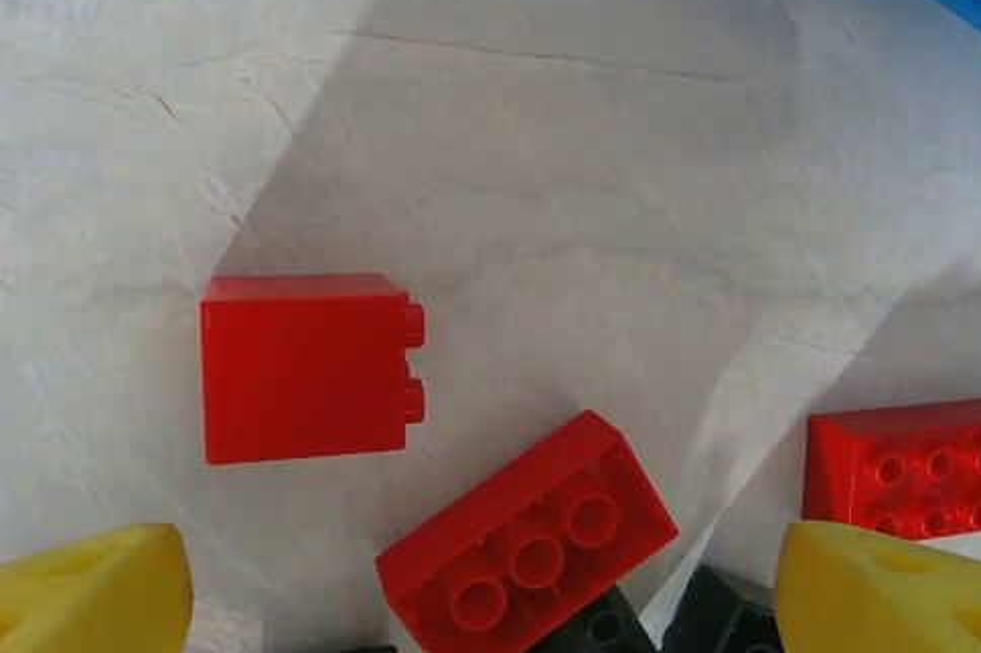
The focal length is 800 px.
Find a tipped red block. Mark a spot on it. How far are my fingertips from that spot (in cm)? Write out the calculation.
Where the fingertips would meet: at (481, 567), depth ≈ 9.3 cm
Tipped red block: at (309, 368), depth ≈ 15.2 cm
Ahead = object depth − fingertip depth = 15.2 − 9.3 = 5.9 cm
Right of the fingertips ≈ -3.2 cm
Down from the fingertips ≈ -1.6 cm
Distance = √(ahead² + right² + down²) = √(5.9² + (-3.2)² + (-1.6)²) = 6.9 cm
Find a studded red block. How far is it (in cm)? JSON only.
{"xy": [527, 548], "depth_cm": 18.4}
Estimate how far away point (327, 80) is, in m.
0.176
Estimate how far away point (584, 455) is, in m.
0.181
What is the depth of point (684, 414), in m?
0.211
